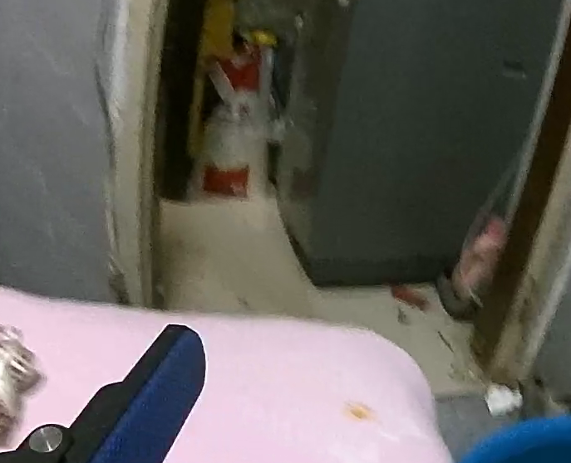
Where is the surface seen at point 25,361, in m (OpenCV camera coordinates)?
(-0.144, 0.071, 0.245)

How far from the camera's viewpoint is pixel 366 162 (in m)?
1.090

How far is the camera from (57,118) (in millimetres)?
623

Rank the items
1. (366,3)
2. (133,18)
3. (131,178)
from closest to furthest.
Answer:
(133,18) → (131,178) → (366,3)

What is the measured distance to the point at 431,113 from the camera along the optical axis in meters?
1.051

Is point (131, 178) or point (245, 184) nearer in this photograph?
point (131, 178)

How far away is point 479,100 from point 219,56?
0.817 m

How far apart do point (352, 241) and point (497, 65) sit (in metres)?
0.528

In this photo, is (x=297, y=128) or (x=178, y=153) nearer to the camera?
(x=297, y=128)

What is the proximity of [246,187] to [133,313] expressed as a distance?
1340 mm

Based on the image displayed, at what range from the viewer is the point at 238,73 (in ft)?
4.929

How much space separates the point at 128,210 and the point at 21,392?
486mm

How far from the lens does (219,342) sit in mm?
303

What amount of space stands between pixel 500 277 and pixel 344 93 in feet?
1.624

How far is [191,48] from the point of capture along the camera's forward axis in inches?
55.02

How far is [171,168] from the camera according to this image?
1.555 metres

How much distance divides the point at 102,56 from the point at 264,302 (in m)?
0.729

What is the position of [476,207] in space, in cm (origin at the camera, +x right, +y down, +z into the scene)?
(46.6, -5.5, 118.5)

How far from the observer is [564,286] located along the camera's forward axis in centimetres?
84.0

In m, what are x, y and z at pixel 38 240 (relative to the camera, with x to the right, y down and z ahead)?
(-0.373, 0.020, 0.700)

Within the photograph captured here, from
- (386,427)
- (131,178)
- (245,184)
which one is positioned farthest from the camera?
(245,184)

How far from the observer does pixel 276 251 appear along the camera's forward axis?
1392mm

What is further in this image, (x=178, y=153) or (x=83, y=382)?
(x=178, y=153)
